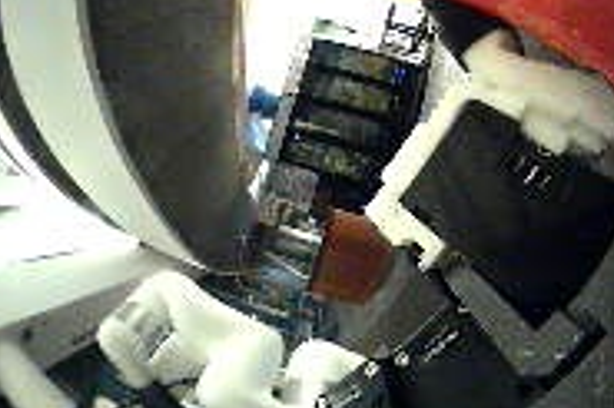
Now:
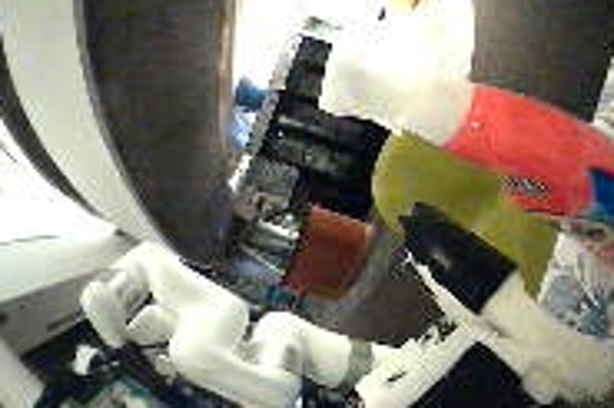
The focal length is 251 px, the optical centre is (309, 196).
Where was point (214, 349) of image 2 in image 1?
[244, 393]
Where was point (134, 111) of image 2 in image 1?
[149, 124]
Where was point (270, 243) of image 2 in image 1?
[293, 248]
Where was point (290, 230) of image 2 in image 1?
[312, 234]
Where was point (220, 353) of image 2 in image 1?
[252, 397]
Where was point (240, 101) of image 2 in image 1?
[255, 107]
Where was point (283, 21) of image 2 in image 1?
[292, 27]
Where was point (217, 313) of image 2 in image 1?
[246, 348]
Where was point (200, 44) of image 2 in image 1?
[211, 49]
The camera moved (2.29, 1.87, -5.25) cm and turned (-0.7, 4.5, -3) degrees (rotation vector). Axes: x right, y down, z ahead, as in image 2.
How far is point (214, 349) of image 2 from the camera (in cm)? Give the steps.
In image 1: (244, 393)
Lens distortion: too large to triangulate
Depth by eye ~ 28.6 cm
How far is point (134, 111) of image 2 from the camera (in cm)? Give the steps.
In image 1: (149, 124)
Lens distortion: too large to triangulate
Depth by eye ~ 167.7 cm
